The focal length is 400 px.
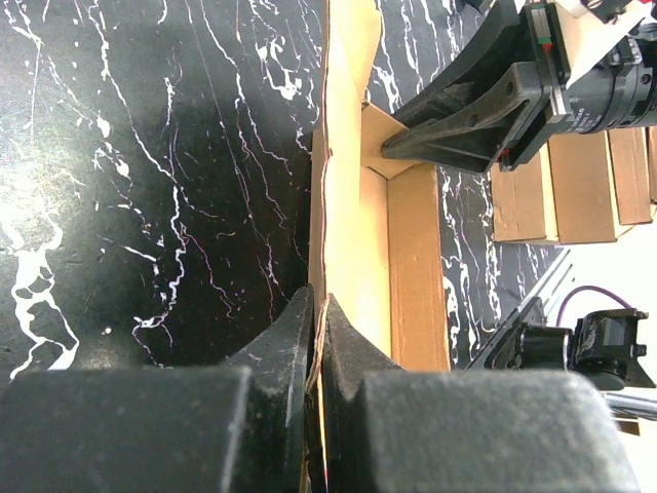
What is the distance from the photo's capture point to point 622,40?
22.7 cm

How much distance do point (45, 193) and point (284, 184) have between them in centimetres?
14.3

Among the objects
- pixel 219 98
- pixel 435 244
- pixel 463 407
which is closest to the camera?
pixel 463 407

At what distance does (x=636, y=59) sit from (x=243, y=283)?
0.264 m

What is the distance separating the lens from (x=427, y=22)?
0.435 m

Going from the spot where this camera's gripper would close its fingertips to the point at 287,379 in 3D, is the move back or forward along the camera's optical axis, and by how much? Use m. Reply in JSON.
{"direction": "back", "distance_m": 0.080}

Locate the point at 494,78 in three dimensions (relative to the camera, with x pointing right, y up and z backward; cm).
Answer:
(11.1, 11.0, -25.7)

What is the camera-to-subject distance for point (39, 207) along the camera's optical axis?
0.589ft

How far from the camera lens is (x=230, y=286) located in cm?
24.6

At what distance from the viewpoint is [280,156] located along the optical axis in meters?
0.279

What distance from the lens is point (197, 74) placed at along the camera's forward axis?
239 mm

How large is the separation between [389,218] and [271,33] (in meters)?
0.167

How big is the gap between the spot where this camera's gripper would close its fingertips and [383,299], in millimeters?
182

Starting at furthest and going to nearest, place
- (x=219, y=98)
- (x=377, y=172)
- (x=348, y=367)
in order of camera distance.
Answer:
(x=377, y=172) → (x=219, y=98) → (x=348, y=367)

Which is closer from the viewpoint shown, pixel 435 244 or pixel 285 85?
pixel 285 85

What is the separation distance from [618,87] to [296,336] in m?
0.251

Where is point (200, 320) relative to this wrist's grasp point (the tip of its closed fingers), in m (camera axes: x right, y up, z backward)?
(-0.067, -0.022, -0.081)

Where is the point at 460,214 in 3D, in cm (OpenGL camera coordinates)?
(15.9, 4.0, -46.0)

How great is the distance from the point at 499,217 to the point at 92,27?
475 mm

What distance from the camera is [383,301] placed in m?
0.323

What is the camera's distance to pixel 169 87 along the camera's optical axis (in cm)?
22.6

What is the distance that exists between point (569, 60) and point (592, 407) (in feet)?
0.769

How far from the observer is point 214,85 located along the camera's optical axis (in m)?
0.246

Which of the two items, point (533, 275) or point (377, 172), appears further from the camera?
point (533, 275)

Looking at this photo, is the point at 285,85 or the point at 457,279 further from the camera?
the point at 457,279

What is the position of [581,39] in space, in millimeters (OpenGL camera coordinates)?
(130, 105, -199)

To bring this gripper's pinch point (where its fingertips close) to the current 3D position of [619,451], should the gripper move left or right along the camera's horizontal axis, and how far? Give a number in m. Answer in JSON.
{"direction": "right", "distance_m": 0.024}
